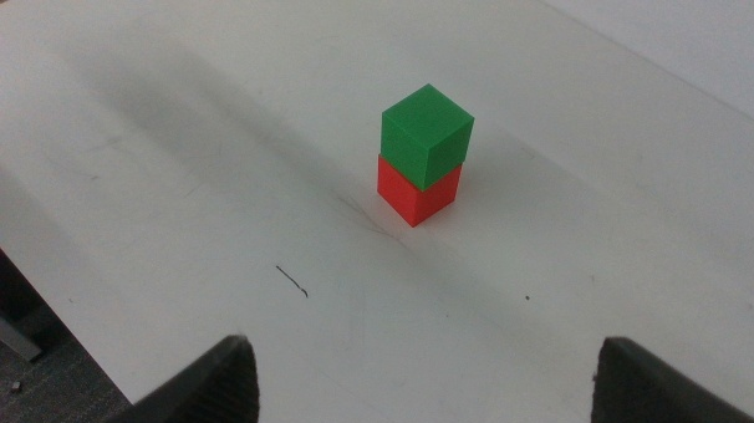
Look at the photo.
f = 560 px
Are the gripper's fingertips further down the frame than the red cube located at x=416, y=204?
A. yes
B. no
A

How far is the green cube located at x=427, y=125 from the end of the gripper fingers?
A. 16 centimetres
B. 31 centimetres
B

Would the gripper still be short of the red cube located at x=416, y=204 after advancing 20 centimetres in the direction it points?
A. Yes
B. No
A

